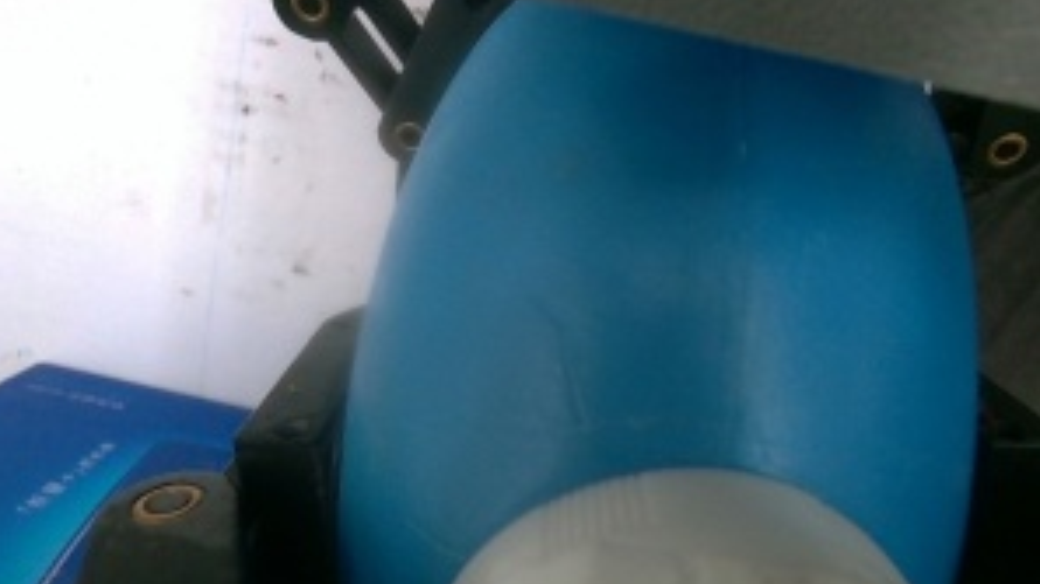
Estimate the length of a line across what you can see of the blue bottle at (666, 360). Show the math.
True span ≈ 6.0 cm
Opposite edges: (358, 360), (971, 360)
Span in the image = 971 - 358 = 613 px
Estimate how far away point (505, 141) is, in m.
0.071
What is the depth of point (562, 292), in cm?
6.7
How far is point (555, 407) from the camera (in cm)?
6.6
